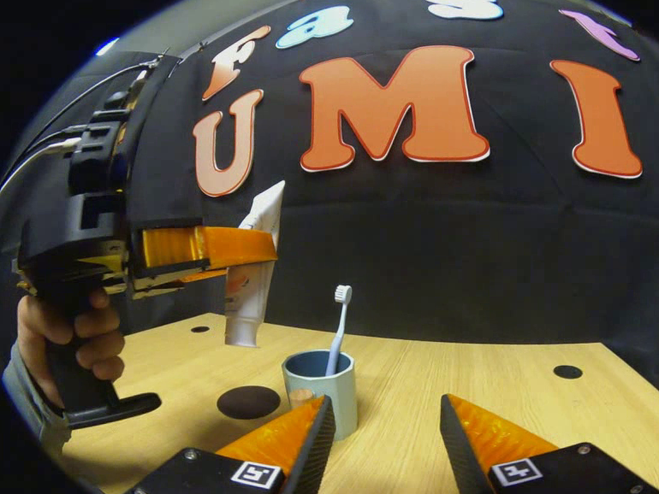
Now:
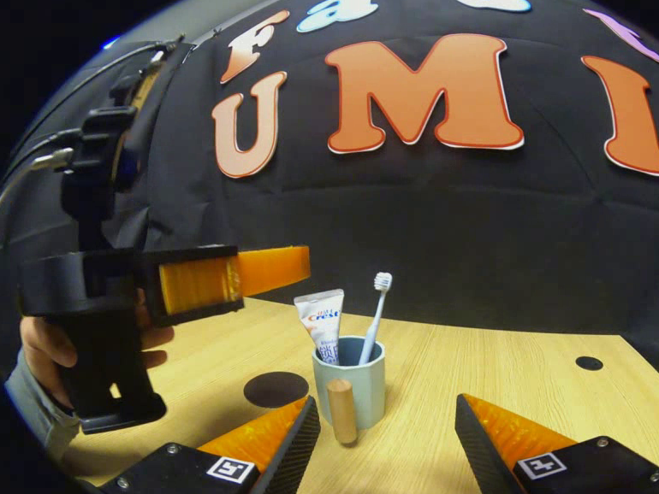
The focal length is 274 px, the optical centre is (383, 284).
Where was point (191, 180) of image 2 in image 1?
[172, 199]
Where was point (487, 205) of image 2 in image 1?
[455, 218]
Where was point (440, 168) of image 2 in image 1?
[408, 183]
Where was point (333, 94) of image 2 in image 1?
[306, 112]
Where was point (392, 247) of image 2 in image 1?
[362, 264]
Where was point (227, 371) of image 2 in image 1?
[202, 385]
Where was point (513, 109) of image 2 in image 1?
[478, 120]
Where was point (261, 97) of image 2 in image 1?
[239, 116]
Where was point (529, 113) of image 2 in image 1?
[495, 122]
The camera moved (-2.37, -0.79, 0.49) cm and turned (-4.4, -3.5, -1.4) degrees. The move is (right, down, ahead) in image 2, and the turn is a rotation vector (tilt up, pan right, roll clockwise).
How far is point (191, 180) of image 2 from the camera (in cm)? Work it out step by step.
Same point in image 1: (172, 199)
Lens distortion: too large to triangulate
Depth ~ 67.2 cm
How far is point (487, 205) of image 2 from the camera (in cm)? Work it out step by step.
Same point in image 1: (455, 218)
Lens distortion: too large to triangulate
Depth ~ 44.3 cm
